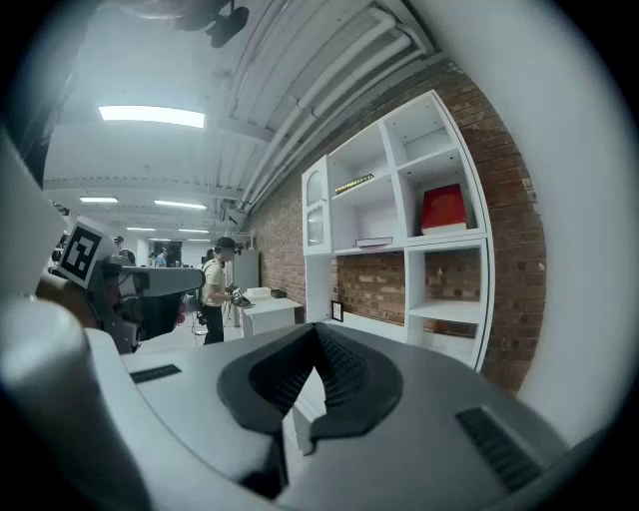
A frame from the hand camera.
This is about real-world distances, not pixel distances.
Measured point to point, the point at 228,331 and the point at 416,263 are 3.1 m apart.
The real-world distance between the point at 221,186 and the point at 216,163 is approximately 0.9 m.
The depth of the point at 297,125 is 1.4 m.
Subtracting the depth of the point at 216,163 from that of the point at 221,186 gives 0.8 m.
